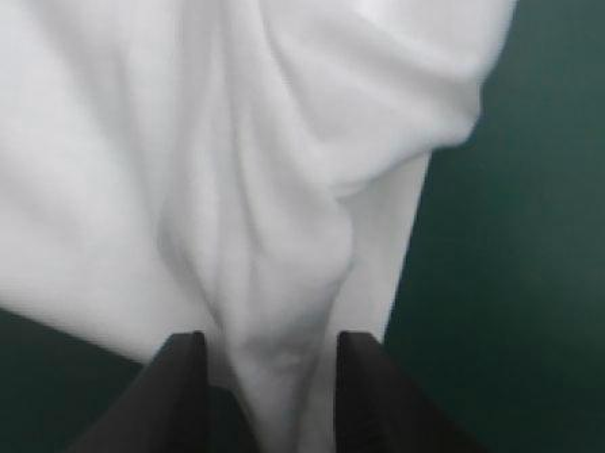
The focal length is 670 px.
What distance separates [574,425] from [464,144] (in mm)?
57

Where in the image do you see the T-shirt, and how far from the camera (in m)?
(98, 115), 0.145 m

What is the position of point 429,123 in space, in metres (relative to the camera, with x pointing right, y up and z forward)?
(0.021, 0.017, 0.110)

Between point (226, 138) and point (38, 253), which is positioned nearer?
point (226, 138)

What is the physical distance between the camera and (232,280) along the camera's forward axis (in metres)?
0.107

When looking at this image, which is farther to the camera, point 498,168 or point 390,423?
point 498,168

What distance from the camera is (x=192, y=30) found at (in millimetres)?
129

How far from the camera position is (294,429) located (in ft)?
0.399

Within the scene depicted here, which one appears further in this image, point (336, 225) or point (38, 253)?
point (38, 253)

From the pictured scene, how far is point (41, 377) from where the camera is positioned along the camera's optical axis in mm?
154

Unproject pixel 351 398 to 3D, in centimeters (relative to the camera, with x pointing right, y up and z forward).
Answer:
(0.7, -2.6, 10.5)

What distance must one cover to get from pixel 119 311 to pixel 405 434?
7.9 centimetres

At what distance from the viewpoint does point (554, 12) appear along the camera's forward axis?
5.08 inches

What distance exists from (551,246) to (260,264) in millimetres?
60

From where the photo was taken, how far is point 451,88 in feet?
0.365

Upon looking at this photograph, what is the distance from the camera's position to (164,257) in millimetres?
142

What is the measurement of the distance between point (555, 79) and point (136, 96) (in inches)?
3.30

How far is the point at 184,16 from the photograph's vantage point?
13.5cm
